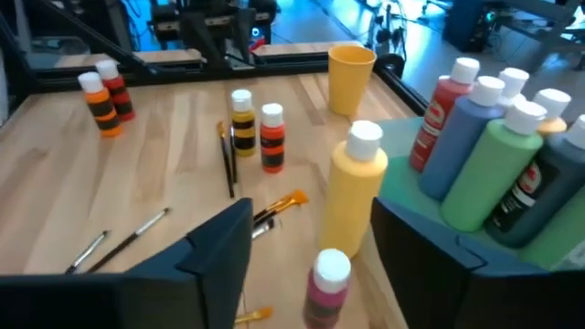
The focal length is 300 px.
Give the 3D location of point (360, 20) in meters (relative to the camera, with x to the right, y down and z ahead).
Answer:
(0.830, -1.649, 3.426)

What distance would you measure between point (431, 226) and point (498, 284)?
0.03m

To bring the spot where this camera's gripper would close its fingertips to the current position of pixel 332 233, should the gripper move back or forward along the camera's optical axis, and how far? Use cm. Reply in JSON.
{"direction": "forward", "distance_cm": 19.3}

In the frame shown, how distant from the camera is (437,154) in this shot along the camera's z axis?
0.37 metres

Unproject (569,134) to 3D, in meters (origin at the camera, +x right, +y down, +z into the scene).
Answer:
(0.257, -0.025, 0.268)

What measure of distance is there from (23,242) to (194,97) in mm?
351

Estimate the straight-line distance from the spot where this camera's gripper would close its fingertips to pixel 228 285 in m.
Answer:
0.04

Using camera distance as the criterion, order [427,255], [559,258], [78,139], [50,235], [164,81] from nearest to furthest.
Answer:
[427,255], [559,258], [50,235], [78,139], [164,81]

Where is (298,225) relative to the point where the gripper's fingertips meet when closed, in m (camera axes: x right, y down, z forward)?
(0.000, 0.058, 0.249)

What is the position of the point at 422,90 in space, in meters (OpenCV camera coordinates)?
(1.034, -0.558, 2.279)

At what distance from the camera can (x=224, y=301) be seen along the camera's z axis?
7.2cm

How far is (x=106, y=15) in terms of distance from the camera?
1.39 meters

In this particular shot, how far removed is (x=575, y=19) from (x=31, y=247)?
3547 millimetres

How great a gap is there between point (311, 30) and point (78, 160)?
3.06 m

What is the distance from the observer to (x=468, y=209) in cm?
33.8

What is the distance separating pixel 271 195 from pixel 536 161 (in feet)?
0.95

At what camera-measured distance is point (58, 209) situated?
0.36 metres

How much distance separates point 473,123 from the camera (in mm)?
314

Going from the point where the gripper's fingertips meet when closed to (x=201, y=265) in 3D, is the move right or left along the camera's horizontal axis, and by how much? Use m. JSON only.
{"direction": "left", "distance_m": 0.028}

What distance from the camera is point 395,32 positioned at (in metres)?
2.29

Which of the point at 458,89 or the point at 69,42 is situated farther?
the point at 69,42

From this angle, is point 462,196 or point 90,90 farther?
point 90,90

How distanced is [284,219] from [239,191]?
0.08m

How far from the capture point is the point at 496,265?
6.0cm

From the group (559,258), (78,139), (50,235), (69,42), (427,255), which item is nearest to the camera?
(427,255)

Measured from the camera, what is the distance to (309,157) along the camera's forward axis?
0.46 meters

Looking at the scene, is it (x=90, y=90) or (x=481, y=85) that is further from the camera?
(x=90, y=90)
